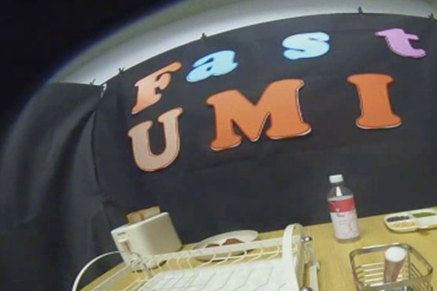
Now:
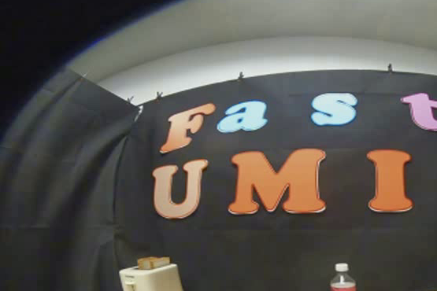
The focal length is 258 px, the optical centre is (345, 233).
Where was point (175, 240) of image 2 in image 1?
[163, 191]
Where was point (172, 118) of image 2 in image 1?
[139, 83]
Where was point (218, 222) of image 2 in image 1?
[202, 163]
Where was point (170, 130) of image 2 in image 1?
[138, 93]
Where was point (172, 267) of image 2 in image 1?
[164, 216]
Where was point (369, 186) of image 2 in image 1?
[354, 106]
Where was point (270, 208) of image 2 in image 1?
[253, 137]
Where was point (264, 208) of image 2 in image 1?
[248, 139]
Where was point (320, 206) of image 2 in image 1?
[305, 128]
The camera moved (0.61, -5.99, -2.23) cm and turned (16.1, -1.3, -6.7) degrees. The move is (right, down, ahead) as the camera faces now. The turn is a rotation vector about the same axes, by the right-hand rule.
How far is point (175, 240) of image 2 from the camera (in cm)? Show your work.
Match in image 1: (163, 191)
Lens distortion: too large to triangulate
Estimated depth ~ 83.8 cm
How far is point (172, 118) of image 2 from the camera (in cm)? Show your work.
Match in image 1: (139, 83)
Lens distortion: too large to triangulate
Estimated depth ~ 87.1 cm
